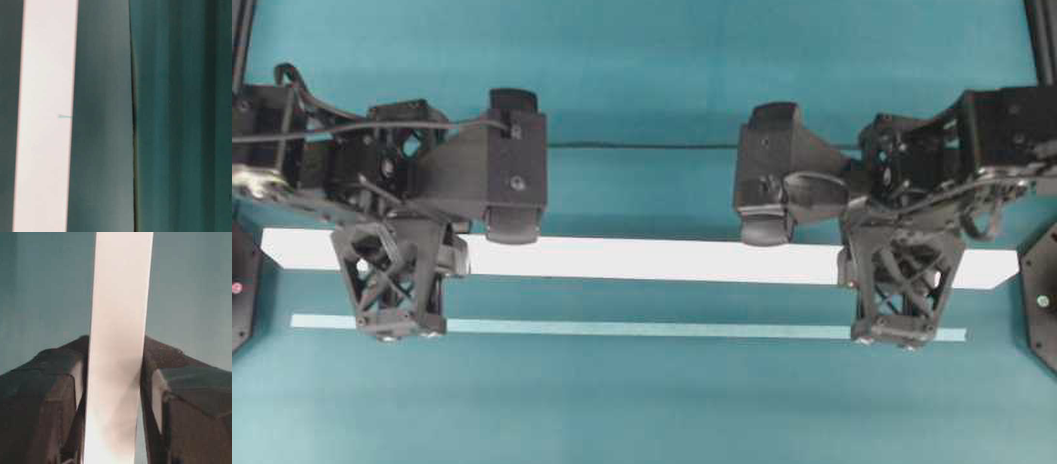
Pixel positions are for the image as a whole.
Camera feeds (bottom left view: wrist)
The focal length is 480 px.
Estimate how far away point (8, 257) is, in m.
0.332
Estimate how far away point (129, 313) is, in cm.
13.0
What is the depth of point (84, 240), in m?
0.329
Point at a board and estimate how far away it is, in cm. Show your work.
Position in the image: (119, 327)
Edge pixels: (92, 308), (146, 311)
Span in pixels = √((146 - 92)² + (311 - 308)²) = 54 px
Physical span ≈ 1.5 cm
Distance = focal length · physical span / span in pixels = 480 · 1.5 / 54 = 13.3 cm
